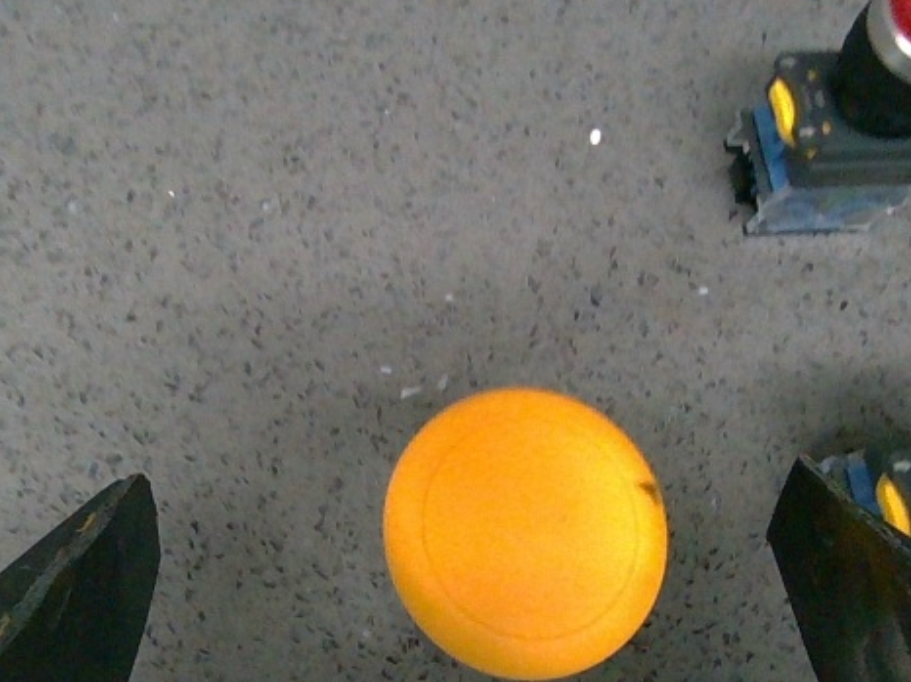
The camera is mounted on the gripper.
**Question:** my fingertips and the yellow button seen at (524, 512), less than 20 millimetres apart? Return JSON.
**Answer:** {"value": true}

